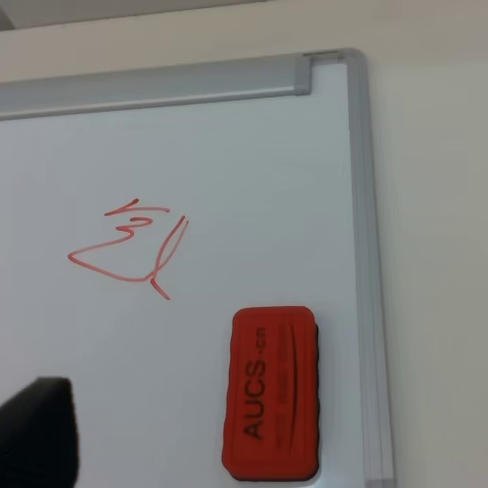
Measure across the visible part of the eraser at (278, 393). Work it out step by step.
True size ≈ 5.8 cm
Endpoints: (227, 393), (317, 393)
Size in pixels = 317 - 227 = 90 px
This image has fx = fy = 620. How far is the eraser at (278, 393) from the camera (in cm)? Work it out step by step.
Distance = focal length × true size / size in pixels = 620 × 5.8 / 90 = 40.0 cm
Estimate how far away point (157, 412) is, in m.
0.42
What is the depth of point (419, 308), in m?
0.43
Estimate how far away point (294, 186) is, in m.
0.50
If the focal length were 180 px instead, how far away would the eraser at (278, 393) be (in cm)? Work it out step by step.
Distance = focal length × true size / size in pixels = 180 × 5.8 / 90 = 11.6 cm
